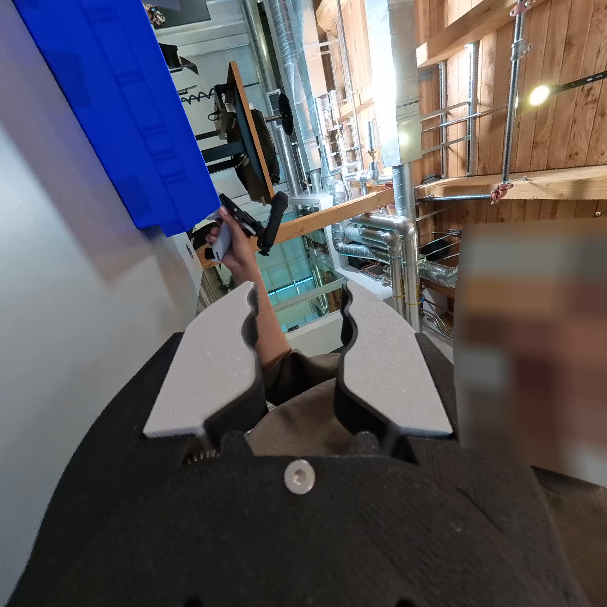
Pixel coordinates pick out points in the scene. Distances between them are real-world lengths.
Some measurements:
spatial distance the point at [364, 224] to the point at [310, 584]: 359.3 cm
farther one between the point at [23, 89] and the point at [200, 441]: the point at [23, 89]
additional distance the point at [412, 425] beyond the point at [310, 584]: 2.5 cm
the point at [364, 224] depth value: 336.8 cm
measured depth of the point at [476, 52]: 230.3 cm
depth of the point at [199, 131]: 499.0 cm
distance the point at [200, 441] to the point at [412, 425]: 5.2 cm
